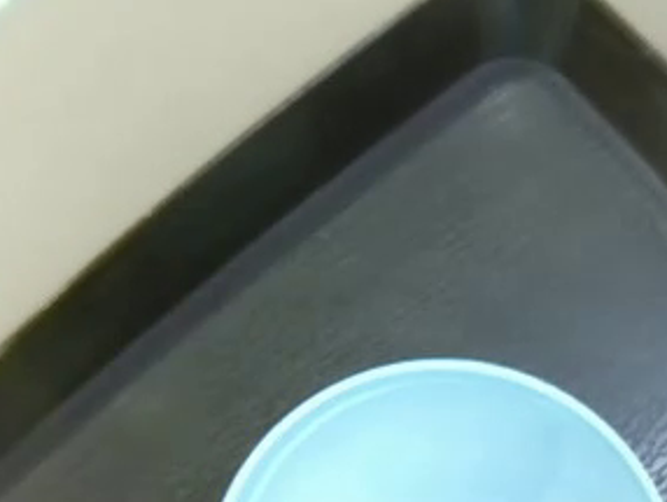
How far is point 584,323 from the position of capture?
237 millimetres

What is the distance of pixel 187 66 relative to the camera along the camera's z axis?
0.303 meters

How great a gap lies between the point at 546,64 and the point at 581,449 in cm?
13.3

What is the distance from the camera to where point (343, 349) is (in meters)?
0.255

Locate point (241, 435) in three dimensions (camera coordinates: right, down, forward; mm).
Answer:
(-29, 56, 257)

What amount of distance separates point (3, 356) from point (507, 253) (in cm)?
16.4

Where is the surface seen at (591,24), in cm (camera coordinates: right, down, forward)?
(7.7, -7.0, 24.4)

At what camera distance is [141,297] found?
270 millimetres

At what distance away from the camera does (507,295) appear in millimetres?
246

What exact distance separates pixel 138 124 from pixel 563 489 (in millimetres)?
200

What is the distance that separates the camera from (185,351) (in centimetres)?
27.0

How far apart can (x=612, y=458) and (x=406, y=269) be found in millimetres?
98

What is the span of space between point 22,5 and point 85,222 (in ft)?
0.364

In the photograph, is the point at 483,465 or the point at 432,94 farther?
the point at 432,94

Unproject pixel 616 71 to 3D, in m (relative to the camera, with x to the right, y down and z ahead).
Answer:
(0.084, -0.055, 0.242)

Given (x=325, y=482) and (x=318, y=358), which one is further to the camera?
(x=318, y=358)

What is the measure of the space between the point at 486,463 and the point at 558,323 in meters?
0.069

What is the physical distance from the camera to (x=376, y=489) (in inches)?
7.45

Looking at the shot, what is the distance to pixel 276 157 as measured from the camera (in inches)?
10.30

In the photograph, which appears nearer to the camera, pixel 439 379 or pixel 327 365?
pixel 439 379

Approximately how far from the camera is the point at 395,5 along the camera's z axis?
0.938 feet
